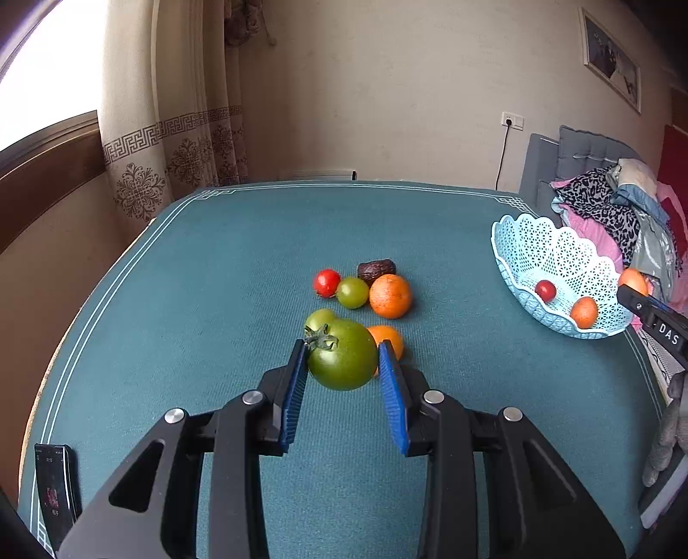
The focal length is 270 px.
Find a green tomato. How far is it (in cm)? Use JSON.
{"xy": [352, 290], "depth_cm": 24.3}
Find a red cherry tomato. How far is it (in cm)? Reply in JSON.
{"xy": [326, 282], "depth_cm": 25.3}
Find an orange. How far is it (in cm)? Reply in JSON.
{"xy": [390, 296], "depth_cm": 22.9}
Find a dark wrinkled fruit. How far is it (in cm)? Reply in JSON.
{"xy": [369, 272], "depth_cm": 25.6}
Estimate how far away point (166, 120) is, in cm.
49.6
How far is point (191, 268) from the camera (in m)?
0.295
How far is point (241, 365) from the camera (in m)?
0.204
